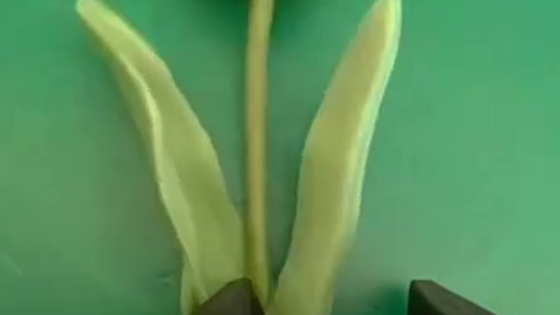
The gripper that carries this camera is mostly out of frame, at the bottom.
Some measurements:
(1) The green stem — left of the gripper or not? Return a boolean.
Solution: True
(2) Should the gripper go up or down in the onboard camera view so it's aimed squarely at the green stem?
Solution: Up
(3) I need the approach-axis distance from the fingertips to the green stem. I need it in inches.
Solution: 0.9in
